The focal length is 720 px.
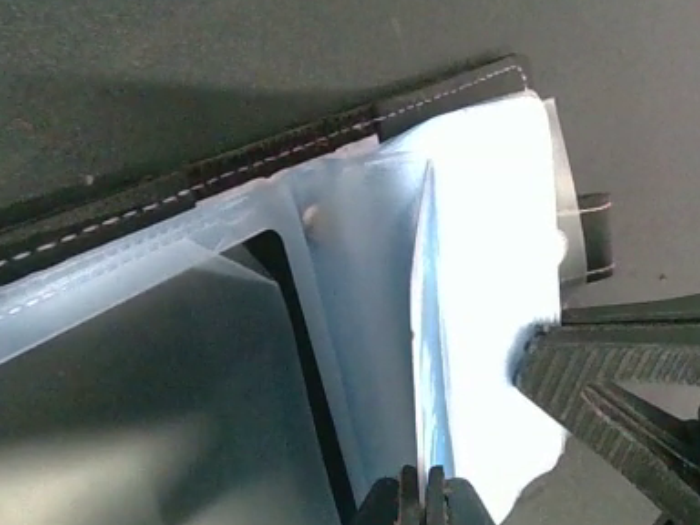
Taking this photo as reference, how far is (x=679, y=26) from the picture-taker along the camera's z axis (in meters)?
0.253

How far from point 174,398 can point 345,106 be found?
6.0 centimetres

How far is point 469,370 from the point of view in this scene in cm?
14.8

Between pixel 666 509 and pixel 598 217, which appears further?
pixel 598 217

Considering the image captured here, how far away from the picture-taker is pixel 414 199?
12.2 centimetres

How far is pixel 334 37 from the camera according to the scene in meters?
0.130

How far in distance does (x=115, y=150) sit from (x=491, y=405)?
0.095 m

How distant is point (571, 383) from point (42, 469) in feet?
0.349

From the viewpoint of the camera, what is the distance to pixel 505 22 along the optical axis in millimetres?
169

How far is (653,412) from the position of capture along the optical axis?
0.530 ft

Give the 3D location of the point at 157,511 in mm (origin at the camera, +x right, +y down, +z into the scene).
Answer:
(-28, 37, 108)

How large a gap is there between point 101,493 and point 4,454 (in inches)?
0.60

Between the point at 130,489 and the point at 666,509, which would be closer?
the point at 130,489

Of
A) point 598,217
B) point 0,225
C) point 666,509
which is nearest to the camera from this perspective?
point 0,225

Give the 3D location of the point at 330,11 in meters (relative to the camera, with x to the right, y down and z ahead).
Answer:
(-0.003, -0.045, 0.129)

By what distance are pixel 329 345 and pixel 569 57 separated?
0.115 meters

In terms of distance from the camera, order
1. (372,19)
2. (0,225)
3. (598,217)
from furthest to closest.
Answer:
(598,217), (372,19), (0,225)

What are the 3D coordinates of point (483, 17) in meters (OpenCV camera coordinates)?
(0.031, -0.056, 0.163)

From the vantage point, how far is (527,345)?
0.156 meters

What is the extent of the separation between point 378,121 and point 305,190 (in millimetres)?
25

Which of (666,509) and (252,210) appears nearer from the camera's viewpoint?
(252,210)

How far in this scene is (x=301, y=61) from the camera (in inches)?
4.90

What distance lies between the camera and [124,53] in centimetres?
10.2
